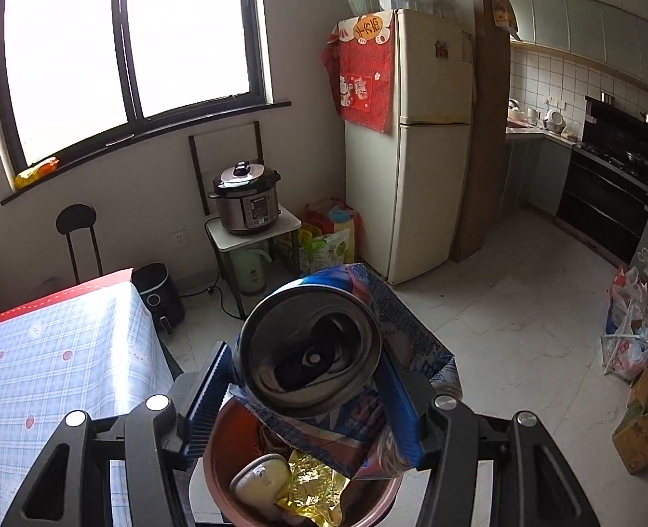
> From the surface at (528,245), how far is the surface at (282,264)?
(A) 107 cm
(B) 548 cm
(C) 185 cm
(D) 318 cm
C
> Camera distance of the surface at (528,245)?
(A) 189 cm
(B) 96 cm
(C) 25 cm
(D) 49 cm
A
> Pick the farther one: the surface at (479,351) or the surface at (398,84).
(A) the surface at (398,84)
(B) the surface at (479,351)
B
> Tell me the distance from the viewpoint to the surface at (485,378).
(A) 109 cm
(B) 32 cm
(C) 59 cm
A
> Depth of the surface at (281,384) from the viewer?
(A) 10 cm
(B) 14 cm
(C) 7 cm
A
